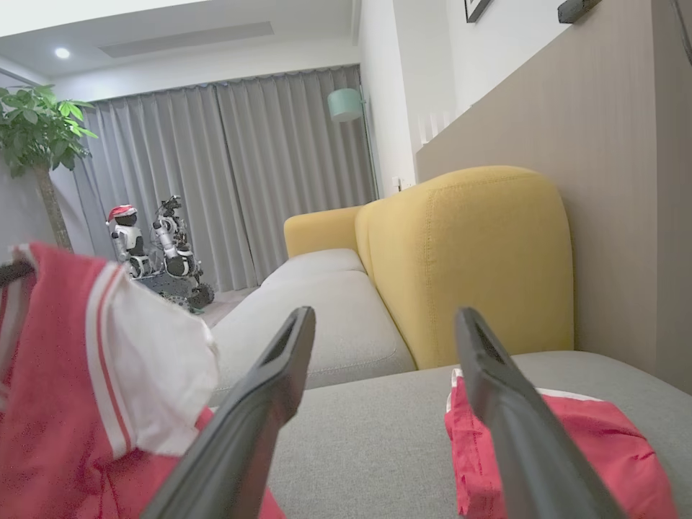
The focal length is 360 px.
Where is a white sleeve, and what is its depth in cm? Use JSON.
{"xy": [160, 339], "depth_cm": 28.5}
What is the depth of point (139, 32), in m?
2.86
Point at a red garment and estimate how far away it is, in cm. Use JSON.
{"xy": [615, 447], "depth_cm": 29.6}
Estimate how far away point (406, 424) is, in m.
0.40
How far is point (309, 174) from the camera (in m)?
3.67
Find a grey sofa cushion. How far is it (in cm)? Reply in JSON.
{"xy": [362, 466], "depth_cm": 34.3}
